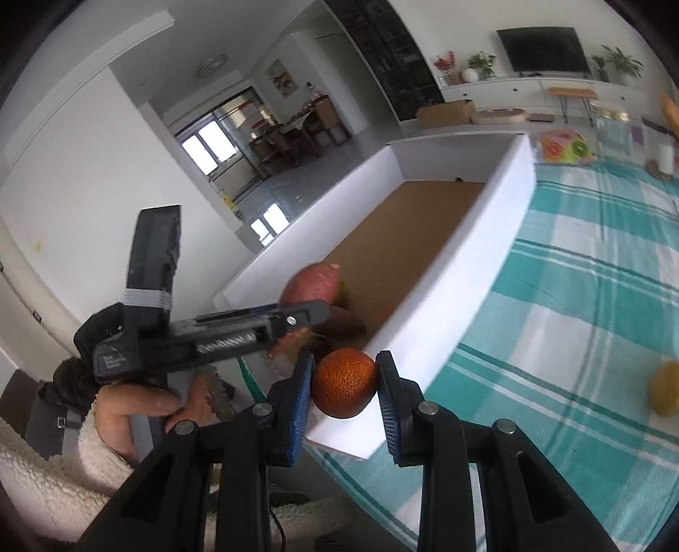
distance camera to pixel column 212, row 158 (mm) = 4280
camera-to-pixel column 492, row 254 distance (mm) = 255
farther of pixel column 374, row 209 and pixel column 396, row 235 = pixel column 374, row 209
which farther pixel column 411, row 251 vs pixel column 261, row 204 = pixel column 261, row 204
spatial distance pixel column 492, row 254 to pixel column 411, row 251 (mm) = 135
pixel column 475, row 288 observed depth (mm) = 244
